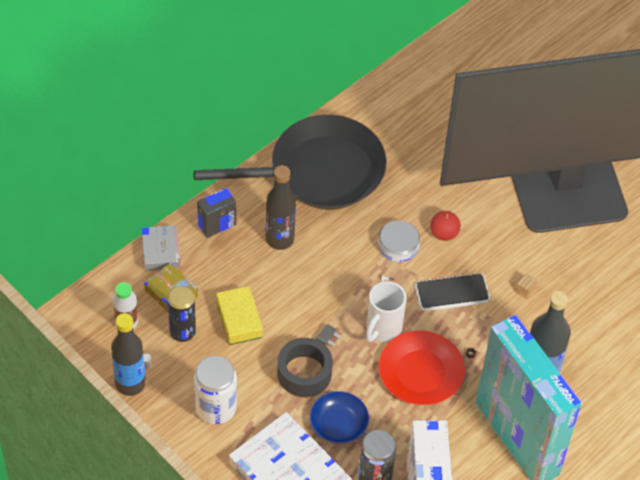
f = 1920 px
Operator: So how far away from us is the phone seen at 452,292 in this picture?
[A] 896 cm
[B] 589 cm
[C] 387 cm
Robot: C
Operator: How far does the bottle seen at 127,358 lie from the point of view of this shot?
[A] 196 cm
[B] 361 cm
[C] 663 cm
Robot: B
Operator: Range to the box seen at 166,283?
[A] 233 cm
[B] 384 cm
Robot: B
Operator: How far is point 119,141 from me, looking through this camera?
[A] 497 cm
[B] 321 cm
[C] 207 cm
[D] 134 cm
Robot: A
Operator: What is the Euclidean distance between the box seen at 166,283 and the bottle seen at 127,358?
[A] 27 cm
[B] 18 cm
Robot: A
Operator: So how far away from us is point 158,257 in this picture?
[A] 3583 cm
[B] 813 cm
[C] 387 cm
[D] 1707 cm
Robot: C
Operator: Tell me the distance from the viewpoint to point 267,429.
[A] 567 cm
[B] 366 cm
Robot: B
